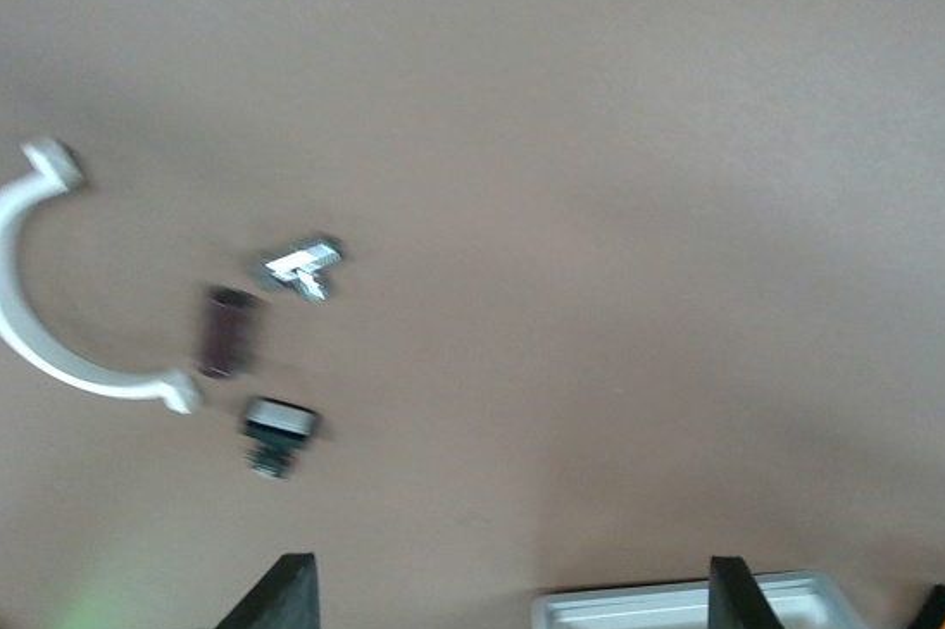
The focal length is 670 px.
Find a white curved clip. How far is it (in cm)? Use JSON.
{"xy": [81, 371], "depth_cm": 48.7}
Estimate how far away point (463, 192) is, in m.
0.47
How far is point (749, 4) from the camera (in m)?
0.44
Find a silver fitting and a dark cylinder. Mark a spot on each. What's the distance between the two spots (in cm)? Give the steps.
Silver fitting: pixel (304, 262), depth ≈ 46.5 cm
Dark cylinder: pixel (225, 330), depth ≈ 47.5 cm
Difference across the image ≈ 7.7 cm
Depth difference = 47.5 - 46.5 = 1.0 cm
Total distance = √(difference across the image² + depth difference²) = √(7.7² + 1.0²) = 7.8 cm
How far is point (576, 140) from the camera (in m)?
0.47
